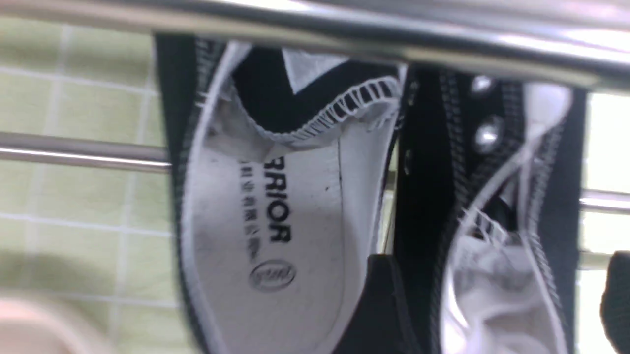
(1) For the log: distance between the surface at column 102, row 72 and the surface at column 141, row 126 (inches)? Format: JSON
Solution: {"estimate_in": 1.5}
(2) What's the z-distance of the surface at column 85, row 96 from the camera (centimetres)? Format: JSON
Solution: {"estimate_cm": 26.2}
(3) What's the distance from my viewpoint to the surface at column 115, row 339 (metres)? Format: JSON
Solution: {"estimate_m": 0.251}
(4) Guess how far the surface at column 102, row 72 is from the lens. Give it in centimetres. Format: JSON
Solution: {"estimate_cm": 26.4}
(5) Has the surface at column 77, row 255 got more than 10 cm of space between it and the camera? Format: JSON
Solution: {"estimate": true}
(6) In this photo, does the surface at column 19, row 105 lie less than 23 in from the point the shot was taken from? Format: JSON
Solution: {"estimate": true}
